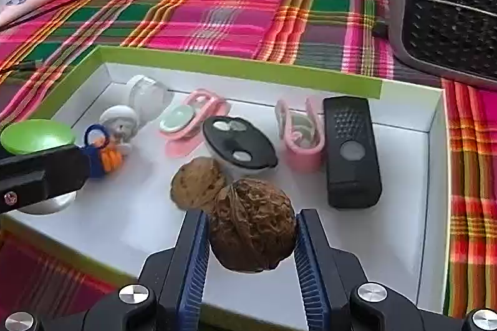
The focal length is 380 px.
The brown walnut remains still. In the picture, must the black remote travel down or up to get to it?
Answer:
Down.
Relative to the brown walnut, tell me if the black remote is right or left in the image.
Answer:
Right.
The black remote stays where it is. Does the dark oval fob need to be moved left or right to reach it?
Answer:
Right.
